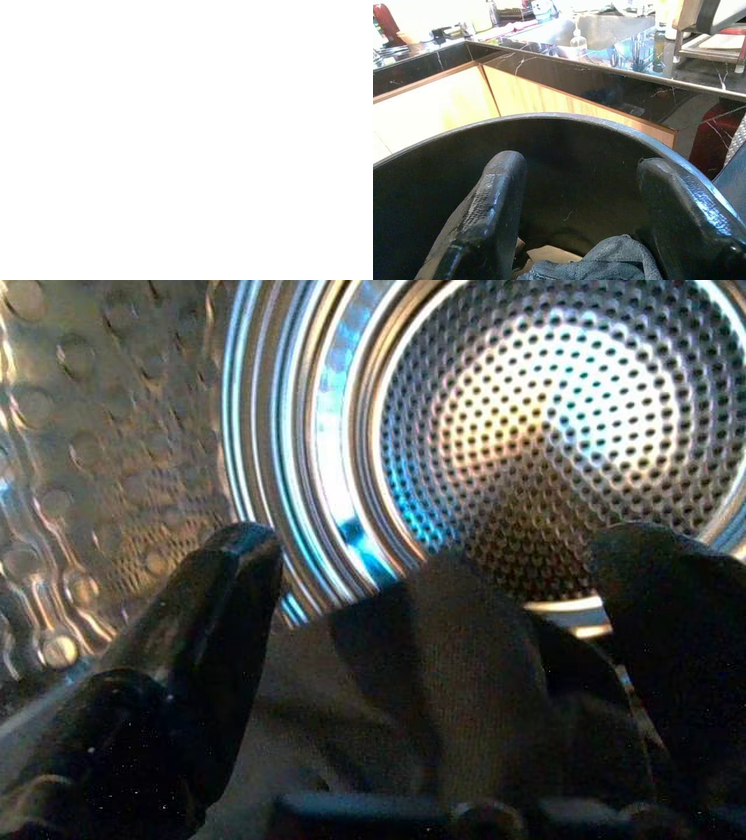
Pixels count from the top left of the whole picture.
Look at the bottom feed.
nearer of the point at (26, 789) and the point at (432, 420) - the point at (26, 789)
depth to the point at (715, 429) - 390 mm
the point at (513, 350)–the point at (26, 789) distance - 464 mm
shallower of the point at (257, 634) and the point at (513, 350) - the point at (257, 634)
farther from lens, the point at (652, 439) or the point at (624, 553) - the point at (652, 439)
